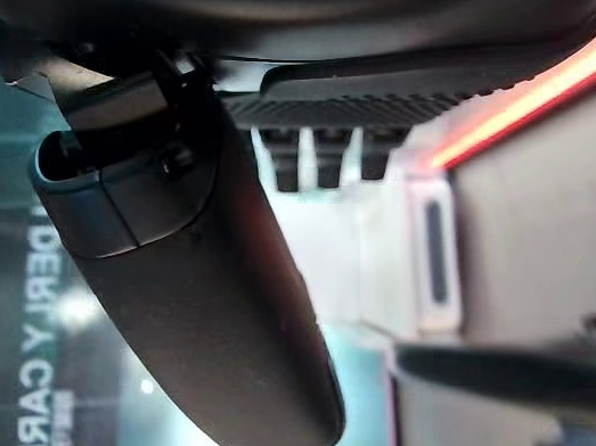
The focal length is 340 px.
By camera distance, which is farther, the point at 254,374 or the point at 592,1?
the point at 254,374

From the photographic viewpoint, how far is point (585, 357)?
266mm

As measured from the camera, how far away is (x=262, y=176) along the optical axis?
142mm

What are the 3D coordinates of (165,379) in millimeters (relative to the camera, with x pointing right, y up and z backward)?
(-27, -32, -68)

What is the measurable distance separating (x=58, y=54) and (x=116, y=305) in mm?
41

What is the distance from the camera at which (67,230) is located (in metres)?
0.06

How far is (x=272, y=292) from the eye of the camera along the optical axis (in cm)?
6.6

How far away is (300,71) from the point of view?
62 millimetres

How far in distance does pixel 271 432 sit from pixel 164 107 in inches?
2.82

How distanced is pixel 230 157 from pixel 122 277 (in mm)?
28

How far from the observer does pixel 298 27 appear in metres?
0.05

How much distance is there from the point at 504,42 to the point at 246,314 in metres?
0.06

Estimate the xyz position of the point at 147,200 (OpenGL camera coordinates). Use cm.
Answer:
(-2.4, 0.4, -5.4)

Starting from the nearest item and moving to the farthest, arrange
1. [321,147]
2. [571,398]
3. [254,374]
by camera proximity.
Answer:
[254,374], [321,147], [571,398]

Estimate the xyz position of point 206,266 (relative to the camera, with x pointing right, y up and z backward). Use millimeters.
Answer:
(-16, -8, -60)

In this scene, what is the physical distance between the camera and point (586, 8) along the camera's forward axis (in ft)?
0.17

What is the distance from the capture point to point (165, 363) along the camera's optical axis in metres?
0.07

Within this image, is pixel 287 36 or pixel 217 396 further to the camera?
pixel 217 396

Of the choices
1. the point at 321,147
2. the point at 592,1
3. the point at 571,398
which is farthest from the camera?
the point at 571,398

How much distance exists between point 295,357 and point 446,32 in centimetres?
6.3

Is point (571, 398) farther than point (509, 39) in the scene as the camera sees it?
Yes

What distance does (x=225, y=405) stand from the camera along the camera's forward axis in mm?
72

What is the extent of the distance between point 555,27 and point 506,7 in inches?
0.43
